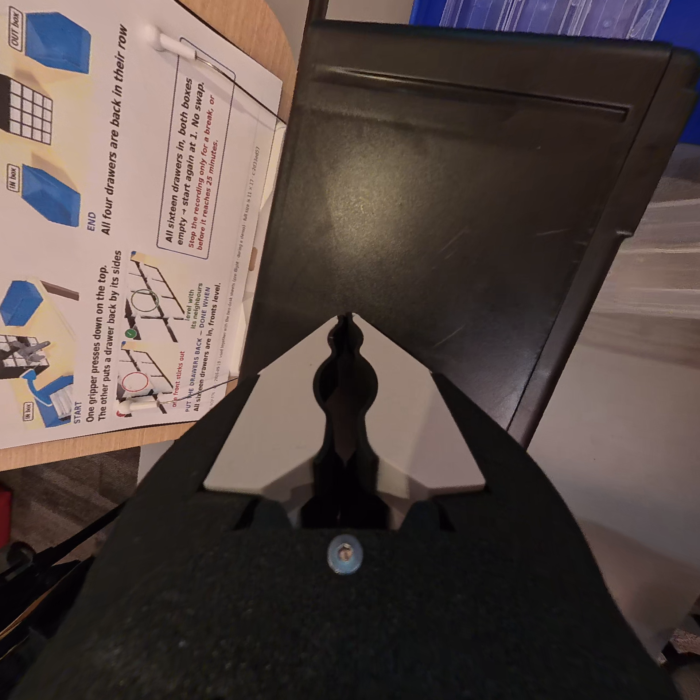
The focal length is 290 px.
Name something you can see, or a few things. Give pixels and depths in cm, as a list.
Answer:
- blue bin (549, 19): 27.7 cm
- black cabinet (454, 212): 13.3 cm
- instruction sheet (113, 212): 18.4 cm
- wooden table (242, 34): 19.9 cm

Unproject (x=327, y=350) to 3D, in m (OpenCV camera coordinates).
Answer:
(-0.008, 0.000, 0.108)

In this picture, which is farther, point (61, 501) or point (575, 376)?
point (61, 501)

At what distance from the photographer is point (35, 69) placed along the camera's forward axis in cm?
14.7

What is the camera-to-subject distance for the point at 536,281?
0.129m

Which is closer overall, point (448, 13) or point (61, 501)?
point (448, 13)

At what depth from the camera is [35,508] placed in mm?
1638

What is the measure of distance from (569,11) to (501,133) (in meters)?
0.301

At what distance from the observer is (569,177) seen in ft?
0.394

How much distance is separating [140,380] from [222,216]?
141 mm

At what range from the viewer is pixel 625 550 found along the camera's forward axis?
338 mm

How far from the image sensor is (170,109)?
0.186 metres

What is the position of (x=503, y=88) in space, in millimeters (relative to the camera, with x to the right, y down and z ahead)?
(64, -108, 122)

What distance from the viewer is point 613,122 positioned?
114 mm

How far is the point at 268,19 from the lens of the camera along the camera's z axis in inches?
8.16

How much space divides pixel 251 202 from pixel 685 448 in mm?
490

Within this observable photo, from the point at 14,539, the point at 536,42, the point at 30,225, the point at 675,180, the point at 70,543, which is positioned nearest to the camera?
the point at 536,42

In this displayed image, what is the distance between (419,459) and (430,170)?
126 mm
